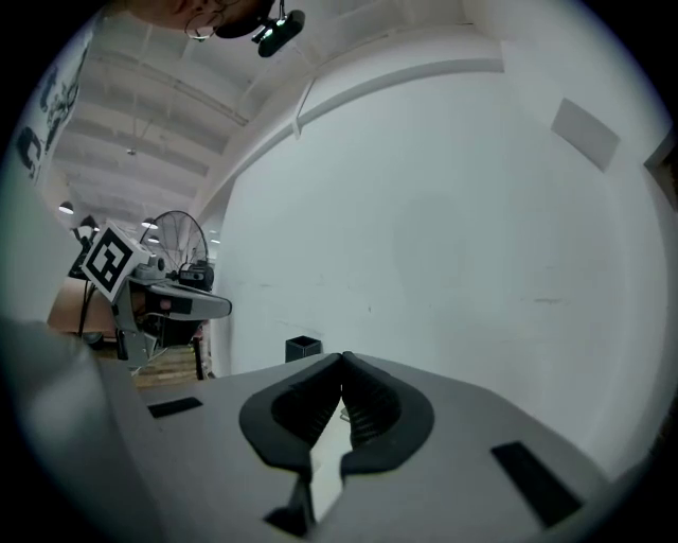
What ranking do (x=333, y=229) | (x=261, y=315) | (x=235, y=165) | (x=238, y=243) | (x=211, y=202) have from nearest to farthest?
(x=333, y=229)
(x=261, y=315)
(x=238, y=243)
(x=235, y=165)
(x=211, y=202)

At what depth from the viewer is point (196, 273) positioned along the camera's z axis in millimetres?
767

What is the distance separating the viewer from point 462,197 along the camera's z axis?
1.221 ft

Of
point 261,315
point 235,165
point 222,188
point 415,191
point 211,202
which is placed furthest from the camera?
point 211,202

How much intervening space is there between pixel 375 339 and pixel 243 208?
138.1cm

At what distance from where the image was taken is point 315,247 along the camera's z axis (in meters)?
0.637

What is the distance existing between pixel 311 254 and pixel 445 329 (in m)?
0.528

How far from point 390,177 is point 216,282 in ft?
5.430

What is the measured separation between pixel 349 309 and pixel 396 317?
6.16 inches

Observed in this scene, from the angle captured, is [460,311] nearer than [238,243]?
Yes

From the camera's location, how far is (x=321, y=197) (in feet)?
2.177

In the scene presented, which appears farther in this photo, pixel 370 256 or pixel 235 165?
pixel 235 165

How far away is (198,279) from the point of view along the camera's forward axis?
783 mm

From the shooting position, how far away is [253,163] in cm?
127.5

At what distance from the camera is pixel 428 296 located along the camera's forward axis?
0.394m

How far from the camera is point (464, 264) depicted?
1.165 ft

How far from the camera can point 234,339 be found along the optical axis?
98.8 centimetres

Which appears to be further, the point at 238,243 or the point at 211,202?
the point at 211,202

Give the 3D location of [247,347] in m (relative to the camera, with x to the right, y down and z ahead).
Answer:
(-0.586, 0.480, 0.866)

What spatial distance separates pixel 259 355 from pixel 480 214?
113.9cm

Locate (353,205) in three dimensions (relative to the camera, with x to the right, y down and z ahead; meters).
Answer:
(0.046, -0.243, 0.566)

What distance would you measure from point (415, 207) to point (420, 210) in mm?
18

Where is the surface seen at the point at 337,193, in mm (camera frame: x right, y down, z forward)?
(-14, -317, 618)
